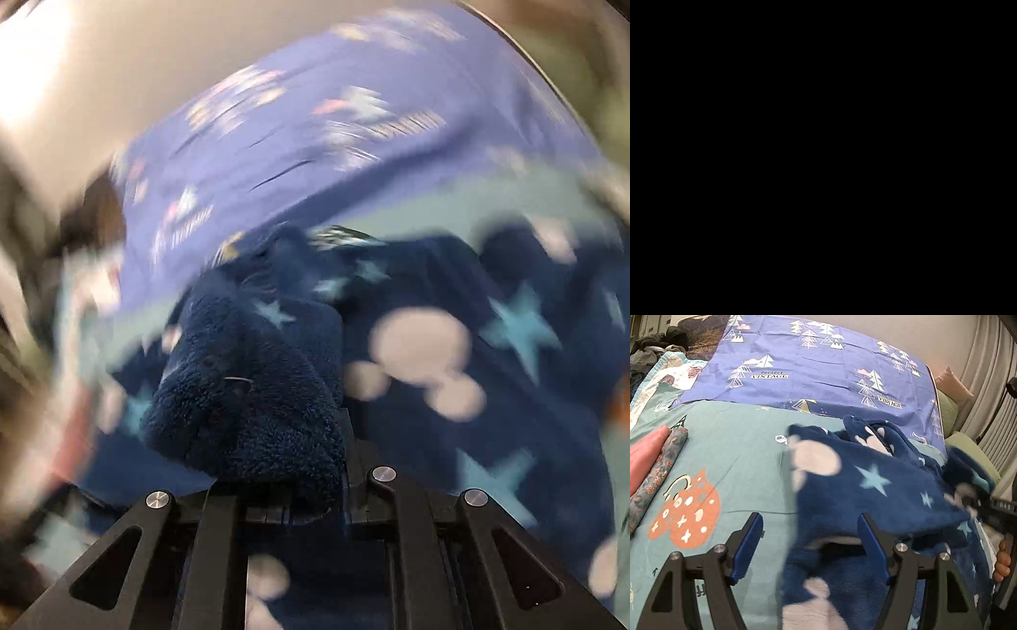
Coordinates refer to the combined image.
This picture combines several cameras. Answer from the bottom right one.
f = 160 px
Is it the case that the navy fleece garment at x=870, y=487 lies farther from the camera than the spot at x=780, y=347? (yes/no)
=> No
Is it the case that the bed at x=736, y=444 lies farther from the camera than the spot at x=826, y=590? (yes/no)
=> Yes
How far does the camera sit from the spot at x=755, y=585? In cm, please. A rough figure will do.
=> Around 11cm
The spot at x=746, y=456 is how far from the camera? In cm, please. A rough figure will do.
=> Around 23cm
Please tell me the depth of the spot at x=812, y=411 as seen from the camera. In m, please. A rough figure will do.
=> Around 0.52m
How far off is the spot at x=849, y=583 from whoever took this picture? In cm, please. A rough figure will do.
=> Around 11cm
